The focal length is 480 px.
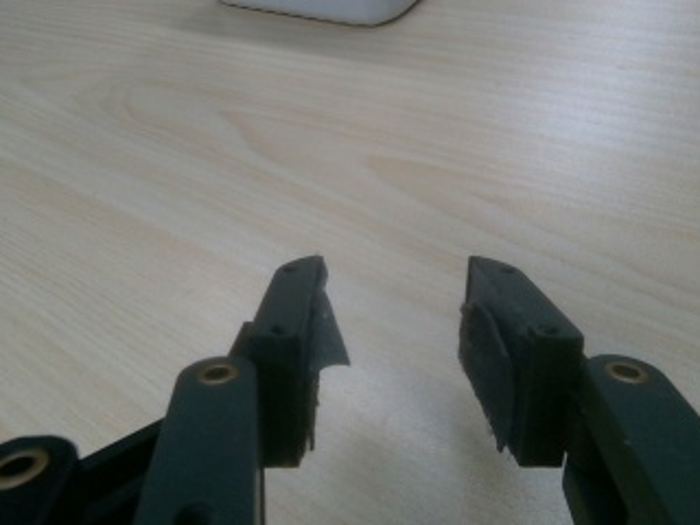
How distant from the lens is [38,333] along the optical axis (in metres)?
0.170

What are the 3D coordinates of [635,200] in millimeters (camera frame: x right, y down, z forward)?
(97, -21, 161)

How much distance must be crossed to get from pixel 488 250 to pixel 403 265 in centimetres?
2.9

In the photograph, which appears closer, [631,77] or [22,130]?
[631,77]

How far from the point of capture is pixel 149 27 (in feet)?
1.022

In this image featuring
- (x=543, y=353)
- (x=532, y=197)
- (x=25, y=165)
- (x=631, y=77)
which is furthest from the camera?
(x=25, y=165)

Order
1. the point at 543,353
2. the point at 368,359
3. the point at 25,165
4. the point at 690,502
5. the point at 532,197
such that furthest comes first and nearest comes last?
the point at 25,165 → the point at 532,197 → the point at 368,359 → the point at 543,353 → the point at 690,502

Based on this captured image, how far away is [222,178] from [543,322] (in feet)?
0.531

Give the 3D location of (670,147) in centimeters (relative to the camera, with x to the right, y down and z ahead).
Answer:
(11.7, -4.2, 17.3)

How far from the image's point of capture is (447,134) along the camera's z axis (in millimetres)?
197

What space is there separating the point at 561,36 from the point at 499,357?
0.206 meters

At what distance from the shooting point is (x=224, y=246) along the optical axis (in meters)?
0.180

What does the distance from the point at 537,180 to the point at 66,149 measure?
223 mm

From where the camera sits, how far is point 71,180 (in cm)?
22.2

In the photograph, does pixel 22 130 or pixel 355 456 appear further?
pixel 22 130

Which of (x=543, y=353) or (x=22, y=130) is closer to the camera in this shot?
(x=543, y=353)

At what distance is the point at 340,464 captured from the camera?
125mm

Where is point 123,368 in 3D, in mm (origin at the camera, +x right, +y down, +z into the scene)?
(-74, 35, 155)

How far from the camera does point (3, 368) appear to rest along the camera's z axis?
0.163 meters

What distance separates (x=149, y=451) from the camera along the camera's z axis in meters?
0.065

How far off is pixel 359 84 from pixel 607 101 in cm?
10.9

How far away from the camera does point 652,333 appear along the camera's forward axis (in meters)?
0.132

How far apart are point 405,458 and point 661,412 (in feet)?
0.247
